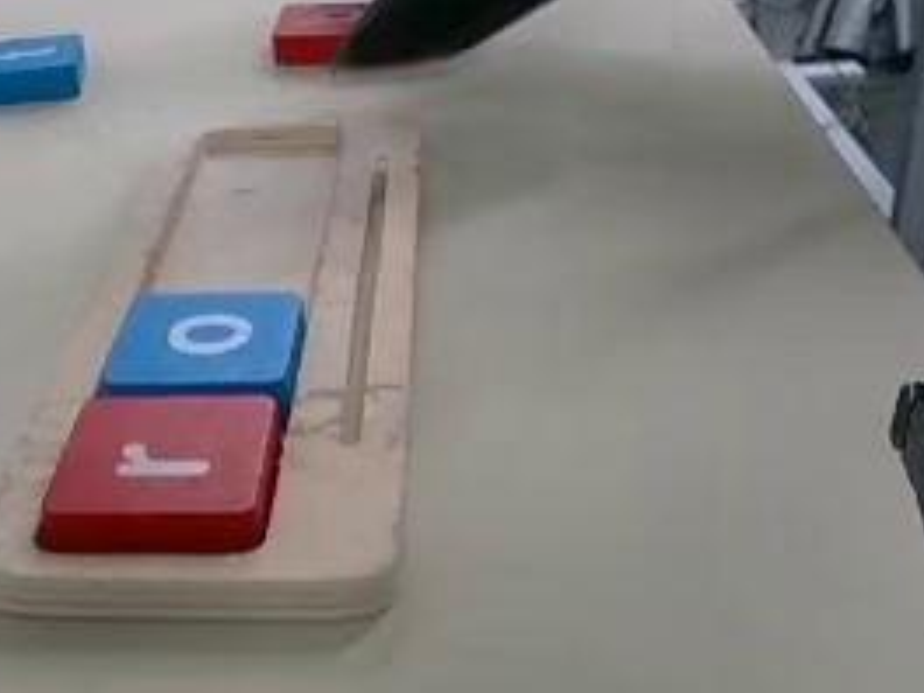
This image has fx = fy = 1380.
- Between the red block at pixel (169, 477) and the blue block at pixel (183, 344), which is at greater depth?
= blue block
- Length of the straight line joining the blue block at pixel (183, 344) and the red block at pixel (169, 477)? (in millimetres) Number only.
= 37
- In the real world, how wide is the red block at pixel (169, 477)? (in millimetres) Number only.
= 31
